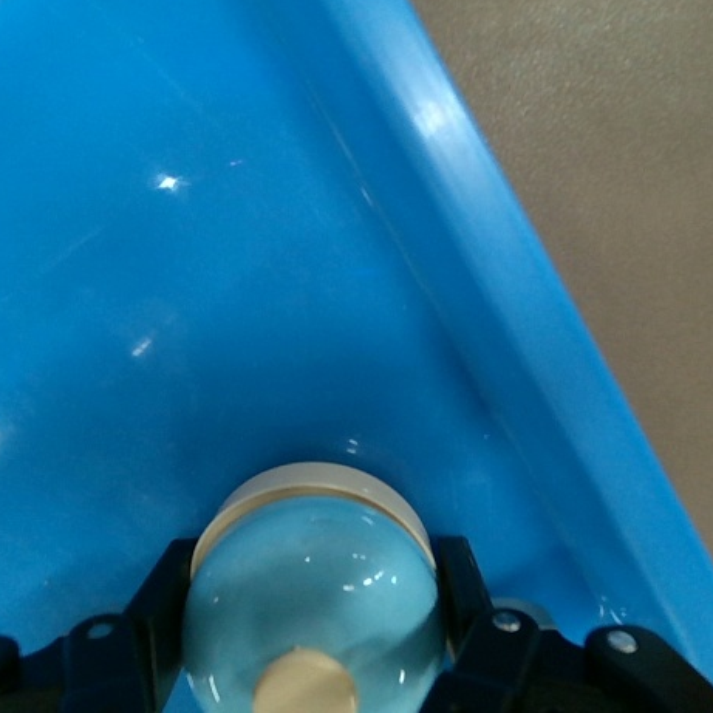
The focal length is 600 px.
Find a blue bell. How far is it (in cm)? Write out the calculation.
Pixel: (308, 565)
Opposite edges: (189, 587), (438, 587)
Size in pixels = 438 − 189 = 249 px
Physical size ≈ 5.3 cm
Depth = focal length × physical size / size in pixels = 600 × 5.3 / 249 = 12.8 cm
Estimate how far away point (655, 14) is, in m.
0.136
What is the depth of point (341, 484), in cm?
13.8
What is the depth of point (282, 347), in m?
0.152
